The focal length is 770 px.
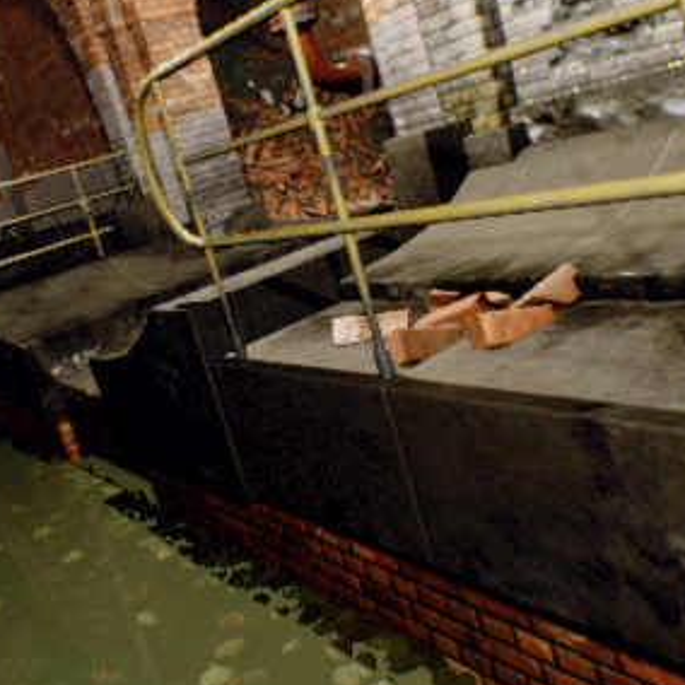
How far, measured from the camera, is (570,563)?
2.29 meters

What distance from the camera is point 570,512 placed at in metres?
2.21

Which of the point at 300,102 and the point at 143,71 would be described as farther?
the point at 300,102

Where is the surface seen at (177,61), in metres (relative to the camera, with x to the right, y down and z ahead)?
(-0.67, -1.13, 2.97)

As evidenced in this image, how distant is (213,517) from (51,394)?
2.65m

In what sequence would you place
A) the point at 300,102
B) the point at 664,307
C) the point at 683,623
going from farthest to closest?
1. the point at 300,102
2. the point at 664,307
3. the point at 683,623

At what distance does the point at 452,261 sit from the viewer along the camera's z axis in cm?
370

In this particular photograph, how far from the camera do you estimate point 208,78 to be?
8.02 m

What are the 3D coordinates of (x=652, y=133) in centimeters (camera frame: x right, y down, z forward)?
(147, -101, 376)

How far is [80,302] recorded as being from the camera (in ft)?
23.8

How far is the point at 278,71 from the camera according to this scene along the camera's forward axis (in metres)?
12.5

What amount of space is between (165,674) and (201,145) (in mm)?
5238

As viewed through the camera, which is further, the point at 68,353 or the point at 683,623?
the point at 68,353

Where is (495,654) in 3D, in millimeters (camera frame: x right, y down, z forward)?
(526, 1091, 2863)

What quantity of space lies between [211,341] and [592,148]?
85.5 inches

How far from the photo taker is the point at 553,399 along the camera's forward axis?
86.1 inches

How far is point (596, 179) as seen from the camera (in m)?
3.80

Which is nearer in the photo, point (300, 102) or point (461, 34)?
point (461, 34)

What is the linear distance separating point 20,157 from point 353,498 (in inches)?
416

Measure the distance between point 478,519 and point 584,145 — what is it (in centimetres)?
235

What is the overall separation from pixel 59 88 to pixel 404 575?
28.1 ft

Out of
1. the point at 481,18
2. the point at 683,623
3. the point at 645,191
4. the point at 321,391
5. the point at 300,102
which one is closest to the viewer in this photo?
the point at 645,191

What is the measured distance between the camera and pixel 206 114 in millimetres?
8030
